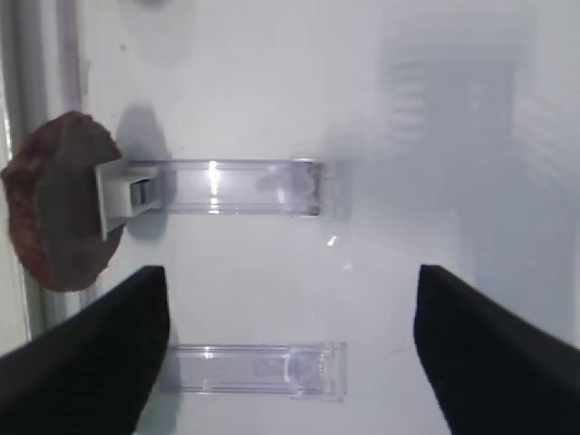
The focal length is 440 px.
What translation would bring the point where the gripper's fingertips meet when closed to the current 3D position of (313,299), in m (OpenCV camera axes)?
(0.014, 0.038, 0.169)

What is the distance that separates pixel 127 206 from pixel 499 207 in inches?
8.58

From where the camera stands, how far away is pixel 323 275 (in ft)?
0.943

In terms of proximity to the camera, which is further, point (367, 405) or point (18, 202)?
point (367, 405)

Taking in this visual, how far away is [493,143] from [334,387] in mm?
188

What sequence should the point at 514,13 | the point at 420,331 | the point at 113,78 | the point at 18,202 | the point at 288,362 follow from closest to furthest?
the point at 420,331, the point at 18,202, the point at 514,13, the point at 113,78, the point at 288,362

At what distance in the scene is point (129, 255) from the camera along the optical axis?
0.970 ft

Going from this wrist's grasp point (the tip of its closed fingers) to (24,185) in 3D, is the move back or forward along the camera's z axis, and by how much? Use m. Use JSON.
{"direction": "forward", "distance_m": 0.069}

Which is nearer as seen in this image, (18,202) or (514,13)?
(18,202)

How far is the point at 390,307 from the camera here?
11.36 inches

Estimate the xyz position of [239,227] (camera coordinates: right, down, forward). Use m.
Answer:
(-0.034, 0.015, 0.285)

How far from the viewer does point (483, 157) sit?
265mm

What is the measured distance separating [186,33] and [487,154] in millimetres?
192

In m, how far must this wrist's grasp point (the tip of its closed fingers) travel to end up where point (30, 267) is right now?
0.143

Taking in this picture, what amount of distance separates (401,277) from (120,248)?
0.186 m

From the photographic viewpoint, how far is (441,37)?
0.253m

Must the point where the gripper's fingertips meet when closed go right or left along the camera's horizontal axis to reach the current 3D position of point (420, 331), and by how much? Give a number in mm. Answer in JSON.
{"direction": "right", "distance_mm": 34}

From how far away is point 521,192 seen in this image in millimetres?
267

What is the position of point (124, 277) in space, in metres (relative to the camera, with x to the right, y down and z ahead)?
(-0.113, 0.050, 0.299)

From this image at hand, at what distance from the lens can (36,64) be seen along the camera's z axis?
0.273 m

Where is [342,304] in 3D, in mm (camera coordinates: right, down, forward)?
(32, 66, 291)

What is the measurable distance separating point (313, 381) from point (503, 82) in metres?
0.224

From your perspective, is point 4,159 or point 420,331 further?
point 4,159

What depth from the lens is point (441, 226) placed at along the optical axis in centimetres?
27.5

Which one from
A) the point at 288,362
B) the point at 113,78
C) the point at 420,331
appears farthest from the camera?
the point at 288,362

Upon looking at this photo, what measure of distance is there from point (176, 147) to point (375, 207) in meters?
0.130

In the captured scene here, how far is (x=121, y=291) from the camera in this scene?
0.101 meters
